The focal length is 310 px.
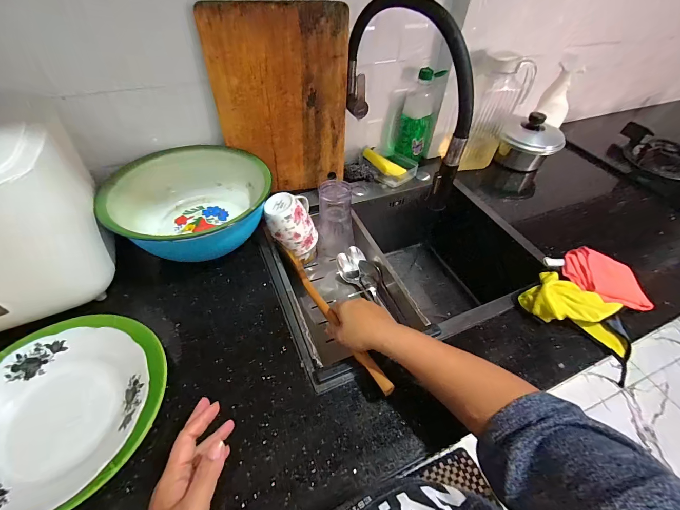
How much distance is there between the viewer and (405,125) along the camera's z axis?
761 mm

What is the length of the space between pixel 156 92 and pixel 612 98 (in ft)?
4.756

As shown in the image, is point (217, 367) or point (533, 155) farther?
point (533, 155)

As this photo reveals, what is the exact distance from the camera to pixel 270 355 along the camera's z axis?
46.4cm

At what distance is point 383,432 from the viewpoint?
1.325 ft

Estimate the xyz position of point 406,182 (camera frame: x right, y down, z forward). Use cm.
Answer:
(16.5, -17.9, 77.0)

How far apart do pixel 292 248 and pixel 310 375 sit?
23.8 cm

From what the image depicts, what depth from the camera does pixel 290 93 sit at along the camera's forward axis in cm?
59.5

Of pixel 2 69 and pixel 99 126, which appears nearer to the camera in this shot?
pixel 2 69

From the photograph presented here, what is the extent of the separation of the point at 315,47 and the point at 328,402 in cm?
58.5

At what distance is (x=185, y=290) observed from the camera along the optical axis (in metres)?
0.541

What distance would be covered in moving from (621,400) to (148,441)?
1757mm

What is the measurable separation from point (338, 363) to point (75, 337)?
36.5cm

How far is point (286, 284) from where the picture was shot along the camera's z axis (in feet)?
1.781

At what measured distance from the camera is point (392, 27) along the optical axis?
65.7 centimetres

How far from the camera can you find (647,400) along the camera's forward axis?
1.338 m

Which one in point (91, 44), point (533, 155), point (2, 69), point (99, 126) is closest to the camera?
point (2, 69)

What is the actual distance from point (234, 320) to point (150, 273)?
0.185 meters

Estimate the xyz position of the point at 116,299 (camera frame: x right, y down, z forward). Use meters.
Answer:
(-0.369, 0.073, 0.514)

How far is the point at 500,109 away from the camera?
72.9cm

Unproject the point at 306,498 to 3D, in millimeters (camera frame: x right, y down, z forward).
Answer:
(-38, 277, 354)

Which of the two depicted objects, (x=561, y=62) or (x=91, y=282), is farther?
(x=561, y=62)

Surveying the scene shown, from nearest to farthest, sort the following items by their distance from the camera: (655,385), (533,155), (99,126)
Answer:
(99,126)
(533,155)
(655,385)
